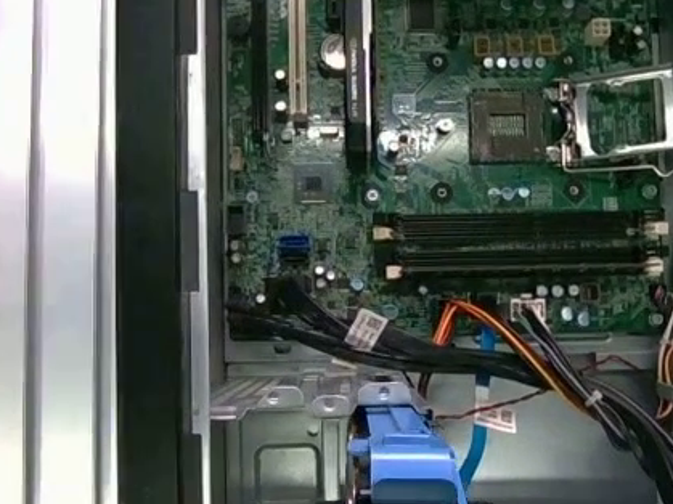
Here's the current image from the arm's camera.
### Can you tell how much farther the camera is from the surface at [458, 79] than from the surface at [415, 447]? Use inches. Format: JSON
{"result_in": 9.3}

### Tell me the distance from the camera to the surface at [418, 151]. Use inches. Format: JSON
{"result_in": 14.3}

### Would you say the surface at [355, 10] lies more than 5 inches from where the camera is? Format: JSON
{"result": true}

